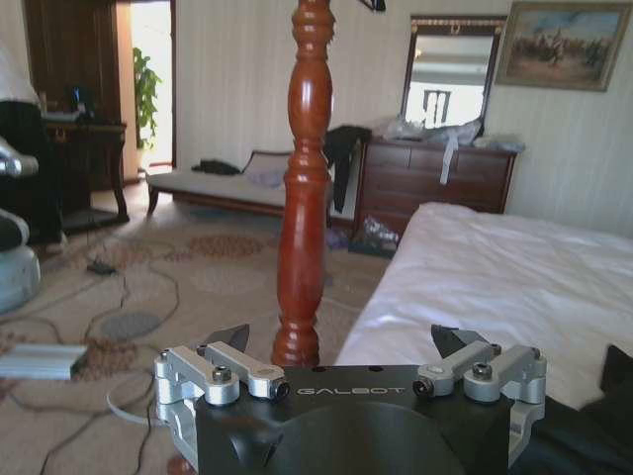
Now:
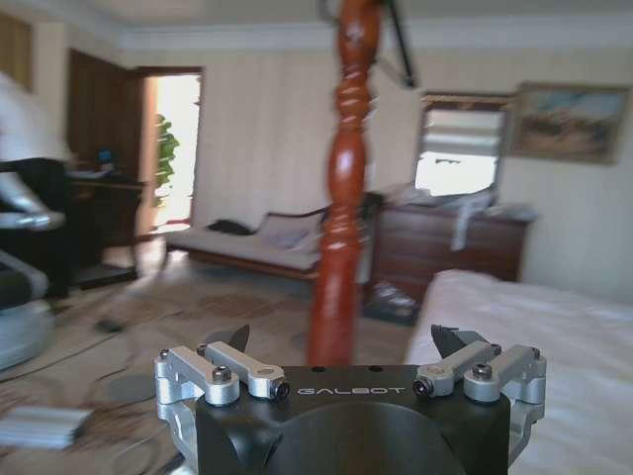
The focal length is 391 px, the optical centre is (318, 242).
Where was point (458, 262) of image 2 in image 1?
[444, 196]
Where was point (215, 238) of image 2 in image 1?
[200, 180]
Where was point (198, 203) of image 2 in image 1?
[180, 143]
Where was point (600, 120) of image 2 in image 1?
[596, 41]
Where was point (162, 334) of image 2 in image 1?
[153, 275]
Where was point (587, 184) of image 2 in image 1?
[576, 112]
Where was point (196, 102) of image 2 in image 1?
[170, 33]
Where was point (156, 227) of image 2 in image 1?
[143, 169]
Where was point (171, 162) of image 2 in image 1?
[154, 100]
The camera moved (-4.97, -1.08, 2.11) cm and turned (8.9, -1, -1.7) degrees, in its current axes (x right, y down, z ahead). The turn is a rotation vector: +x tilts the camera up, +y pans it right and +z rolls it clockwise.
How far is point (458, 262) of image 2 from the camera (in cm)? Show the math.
Same point in image 1: (444, 196)
Lens distortion: small
Without the rotation = (444, 196) rotated by (-8.9, 1, 1.7) degrees = (451, 261)
Disparity in x = 451 − 458 = -7 px, too small to triangulate
Estimated depth ≈ 303.7 cm
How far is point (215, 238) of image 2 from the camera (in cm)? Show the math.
Same point in image 1: (200, 180)
Lens distortion: small
Without the rotation = (200, 180) rotated by (-8.9, 1, 1.7) degrees = (210, 238)
Disparity in x = 210 − 215 = -5 px, too small to triangulate
Estimated depth ≈ 347.1 cm
